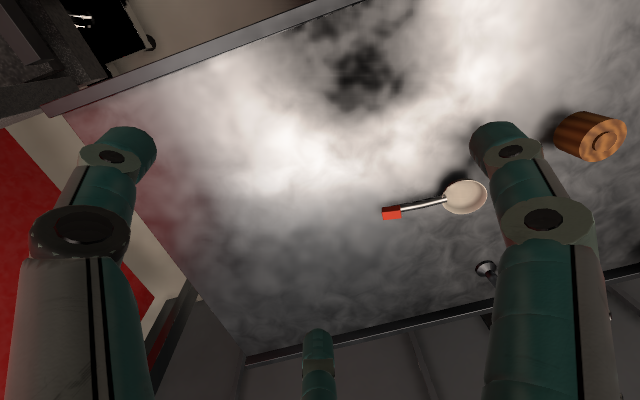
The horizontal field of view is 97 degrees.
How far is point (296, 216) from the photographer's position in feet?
1.831

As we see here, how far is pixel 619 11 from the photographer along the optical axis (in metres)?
0.409

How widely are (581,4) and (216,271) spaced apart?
76.8 cm

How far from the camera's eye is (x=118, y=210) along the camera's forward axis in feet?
0.250

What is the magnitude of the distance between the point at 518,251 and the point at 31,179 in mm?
1551

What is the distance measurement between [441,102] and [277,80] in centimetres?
26.5

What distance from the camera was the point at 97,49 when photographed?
1.059 metres

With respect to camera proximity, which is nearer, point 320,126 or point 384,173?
point 320,126

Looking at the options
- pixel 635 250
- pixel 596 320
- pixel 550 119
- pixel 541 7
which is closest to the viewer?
pixel 596 320

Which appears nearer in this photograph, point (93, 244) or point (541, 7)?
point (93, 244)

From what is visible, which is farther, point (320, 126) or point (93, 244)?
point (320, 126)

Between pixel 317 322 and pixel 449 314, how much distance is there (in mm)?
325

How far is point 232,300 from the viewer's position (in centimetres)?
66.5

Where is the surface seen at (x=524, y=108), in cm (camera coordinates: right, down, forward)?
(34.0, -15.2, 47.2)

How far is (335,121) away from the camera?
1.541ft

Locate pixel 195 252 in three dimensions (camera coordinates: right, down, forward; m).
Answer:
(-0.259, 0.109, 0.591)

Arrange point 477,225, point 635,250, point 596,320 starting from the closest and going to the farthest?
point 596,320
point 477,225
point 635,250

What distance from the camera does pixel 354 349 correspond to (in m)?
1.254

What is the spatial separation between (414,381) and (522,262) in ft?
4.126

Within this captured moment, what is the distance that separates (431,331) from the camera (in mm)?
1215

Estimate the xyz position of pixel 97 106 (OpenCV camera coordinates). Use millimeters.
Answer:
(-347, -146, 443)

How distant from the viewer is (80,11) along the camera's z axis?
1000 mm

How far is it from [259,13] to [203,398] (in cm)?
165.2
